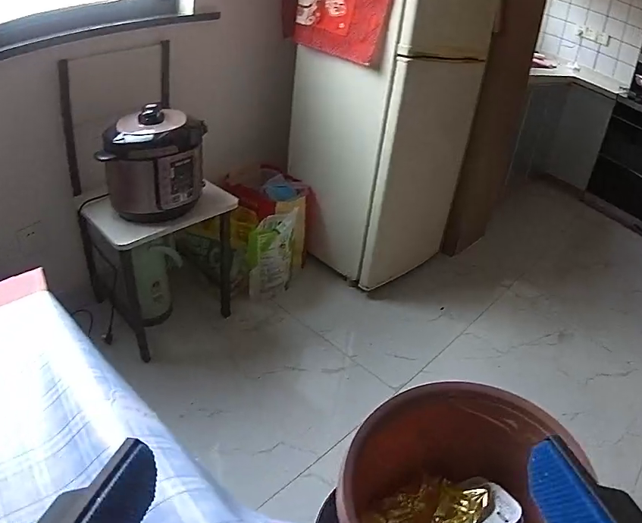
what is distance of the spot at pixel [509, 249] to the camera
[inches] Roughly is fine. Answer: 84 inches.
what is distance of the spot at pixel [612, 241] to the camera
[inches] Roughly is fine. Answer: 94 inches.
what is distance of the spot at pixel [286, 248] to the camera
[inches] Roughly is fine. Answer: 64 inches.
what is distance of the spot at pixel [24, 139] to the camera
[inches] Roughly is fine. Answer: 44 inches.
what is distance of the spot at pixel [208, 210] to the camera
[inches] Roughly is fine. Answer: 50 inches.
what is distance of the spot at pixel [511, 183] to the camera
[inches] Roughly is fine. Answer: 108 inches.
